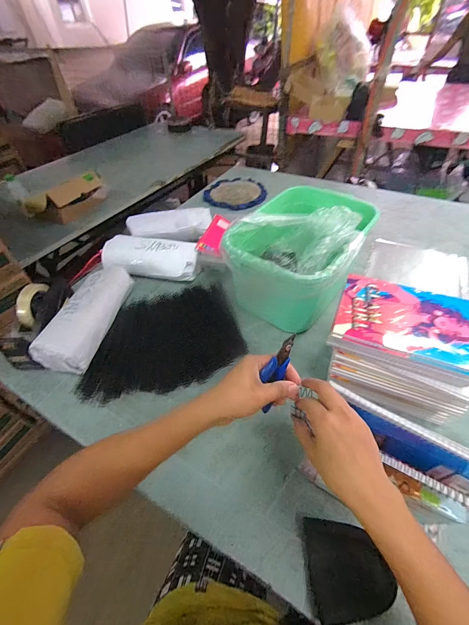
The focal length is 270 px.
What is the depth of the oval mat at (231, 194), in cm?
108.6
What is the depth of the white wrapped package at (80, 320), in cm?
61.9
